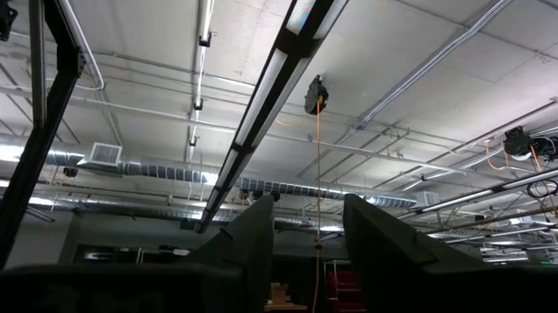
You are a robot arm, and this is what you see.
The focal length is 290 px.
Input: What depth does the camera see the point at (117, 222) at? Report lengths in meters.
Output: roughly 5.305 m
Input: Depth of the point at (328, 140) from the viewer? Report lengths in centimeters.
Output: roughly 395.8 cm
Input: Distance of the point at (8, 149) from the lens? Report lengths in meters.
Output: roughly 3.359 m
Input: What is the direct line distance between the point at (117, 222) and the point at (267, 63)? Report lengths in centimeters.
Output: roughly 512.7 cm
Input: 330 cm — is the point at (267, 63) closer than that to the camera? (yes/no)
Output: yes
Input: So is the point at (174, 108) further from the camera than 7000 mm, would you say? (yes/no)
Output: no
